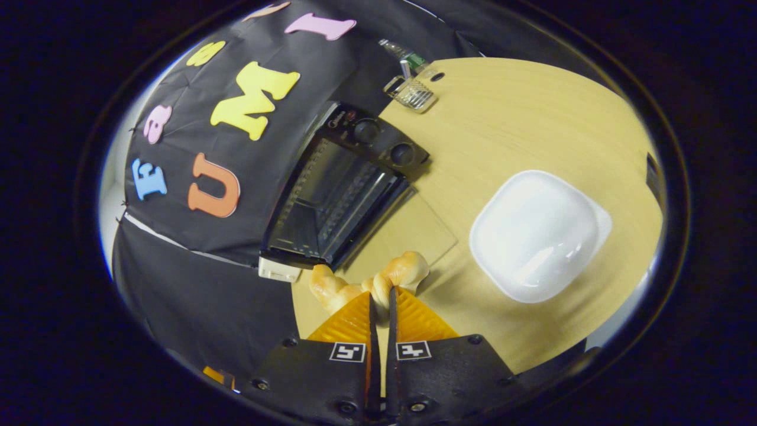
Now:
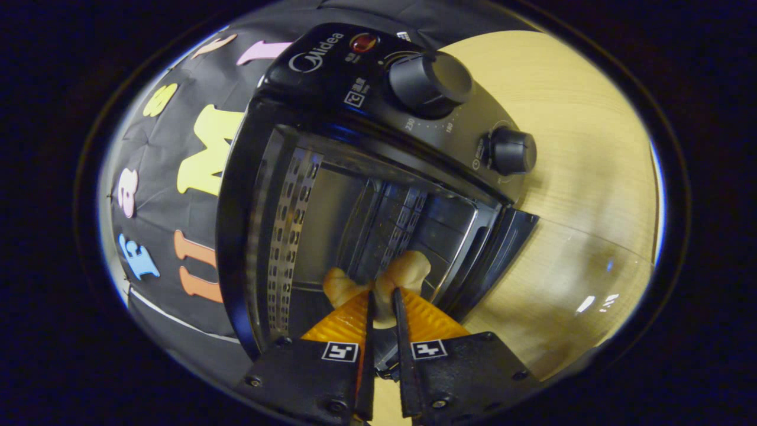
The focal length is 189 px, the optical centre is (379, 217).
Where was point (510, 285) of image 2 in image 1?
[396, 216]
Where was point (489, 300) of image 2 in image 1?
[387, 222]
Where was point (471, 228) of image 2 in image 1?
[381, 181]
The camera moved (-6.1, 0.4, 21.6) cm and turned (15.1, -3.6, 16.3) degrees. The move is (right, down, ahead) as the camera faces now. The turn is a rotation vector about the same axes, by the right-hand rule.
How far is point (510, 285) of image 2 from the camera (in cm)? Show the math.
Same point in image 1: (396, 216)
Lens distortion: too large to triangulate
Estimated depth ≈ 14.1 cm
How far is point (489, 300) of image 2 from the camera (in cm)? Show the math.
Same point in image 1: (387, 222)
Lens distortion: too large to triangulate
Estimated depth ≈ 15.9 cm
